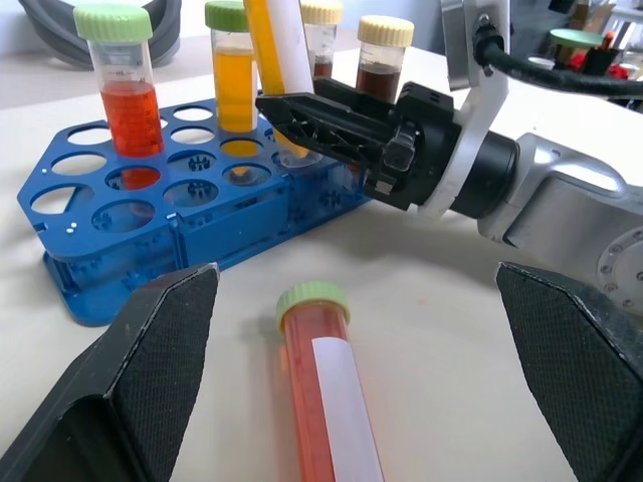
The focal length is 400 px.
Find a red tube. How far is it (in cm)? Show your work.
Position in the image: (328, 393)
Endpoints: (291, 389), (358, 379)
Size in the image = √((358 - 291)² + (389 - 379)²) = 68 px
Physical size ≈ 2.7 cm
Depth = focal length · physical size / size in the image = 400 · 2.7 / 68 = 15.9 cm
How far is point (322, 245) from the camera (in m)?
0.262
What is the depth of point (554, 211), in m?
0.202
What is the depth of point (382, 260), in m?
0.254
